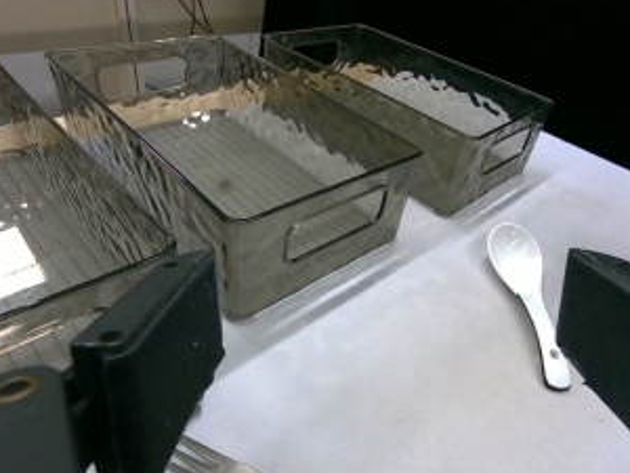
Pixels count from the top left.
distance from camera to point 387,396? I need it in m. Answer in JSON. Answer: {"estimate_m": 0.244}
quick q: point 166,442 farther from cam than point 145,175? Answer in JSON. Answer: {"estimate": false}
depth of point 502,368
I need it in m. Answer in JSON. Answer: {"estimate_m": 0.265}
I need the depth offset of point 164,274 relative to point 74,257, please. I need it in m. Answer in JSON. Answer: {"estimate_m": -0.217}
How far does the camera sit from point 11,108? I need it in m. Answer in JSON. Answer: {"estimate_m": 0.359}
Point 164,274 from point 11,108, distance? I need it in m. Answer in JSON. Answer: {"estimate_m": 0.353}
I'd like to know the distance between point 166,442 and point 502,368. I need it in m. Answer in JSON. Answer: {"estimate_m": 0.239}
